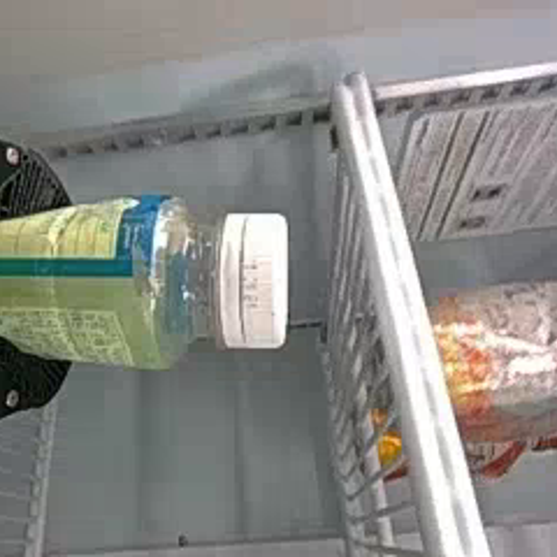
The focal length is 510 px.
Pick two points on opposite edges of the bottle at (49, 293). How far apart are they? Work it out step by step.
True size ~ 4.3 cm
Opposite edges: (49, 212), (49, 358)
Apparent size = 358 - 212 = 146 px
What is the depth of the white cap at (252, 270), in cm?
14.7
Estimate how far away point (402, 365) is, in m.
0.154
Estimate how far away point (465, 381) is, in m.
0.202
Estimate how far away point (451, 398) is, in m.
0.204
